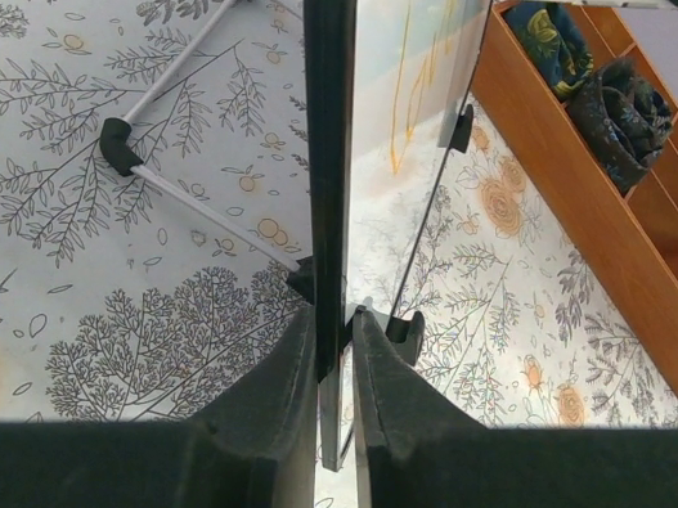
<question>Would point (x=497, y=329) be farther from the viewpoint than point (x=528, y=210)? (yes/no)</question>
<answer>no</answer>
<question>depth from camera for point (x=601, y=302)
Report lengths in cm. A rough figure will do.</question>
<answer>about 43 centimetres</answer>
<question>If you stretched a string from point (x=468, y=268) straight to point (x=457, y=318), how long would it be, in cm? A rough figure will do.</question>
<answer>about 4 centimetres</answer>
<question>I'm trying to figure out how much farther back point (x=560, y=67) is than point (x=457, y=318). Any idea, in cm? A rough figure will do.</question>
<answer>about 8 centimetres</answer>
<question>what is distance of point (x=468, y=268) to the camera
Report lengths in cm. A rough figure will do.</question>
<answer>about 34 centimetres</answer>
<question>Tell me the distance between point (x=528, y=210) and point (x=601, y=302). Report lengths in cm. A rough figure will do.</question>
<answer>about 9 centimetres</answer>
